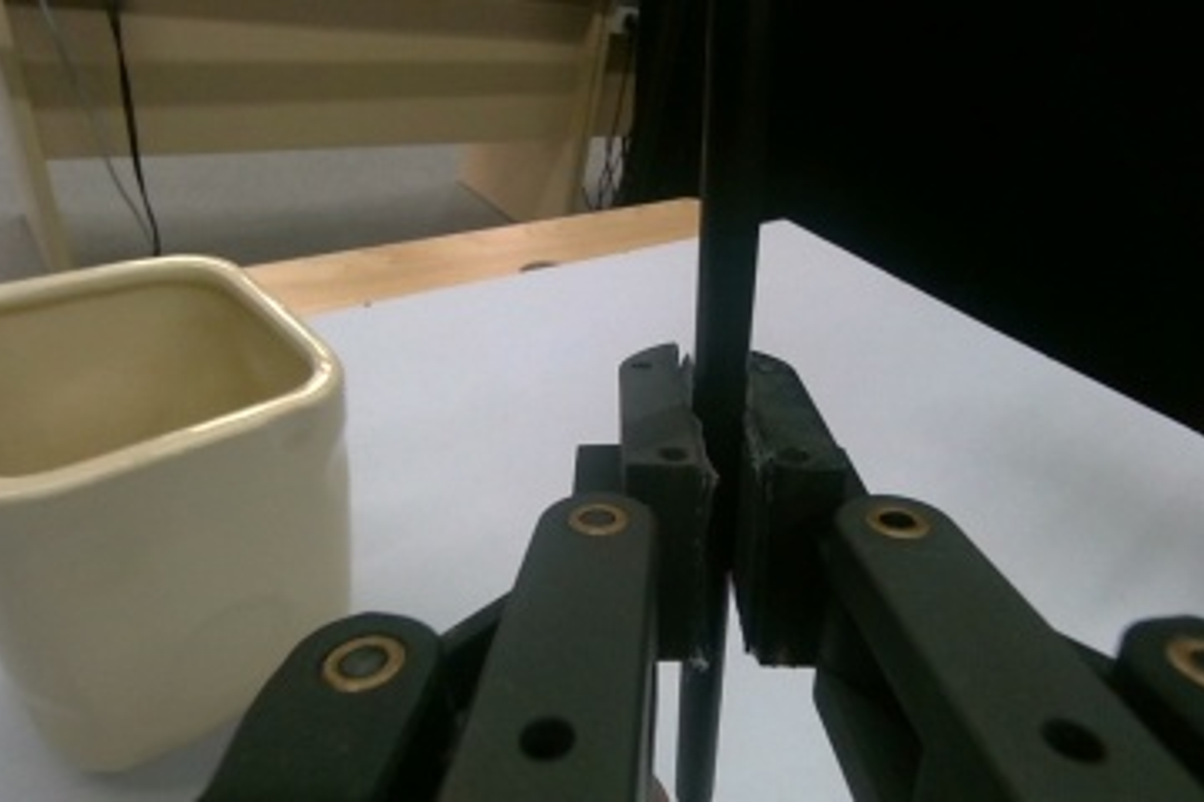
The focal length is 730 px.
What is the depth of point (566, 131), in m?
1.91
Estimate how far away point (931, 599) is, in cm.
6.3
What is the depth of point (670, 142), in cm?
151.8
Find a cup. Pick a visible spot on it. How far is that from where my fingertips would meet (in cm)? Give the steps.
Where the fingertips would meet: pixel (690, 449), depth ≈ 11.4 cm
Cup: pixel (135, 456), depth ≈ 14.4 cm
Forward = object depth - fingertip depth = 14.4 - 11.4 = 3.0 cm
Right of the fingertips ≈ -10.8 cm
Down from the fingertips ≈ 0.4 cm
Total distance = √(forward² + right² + down²) = √(3.0² + (-10.8)² + 0.4²) = 11.2 cm
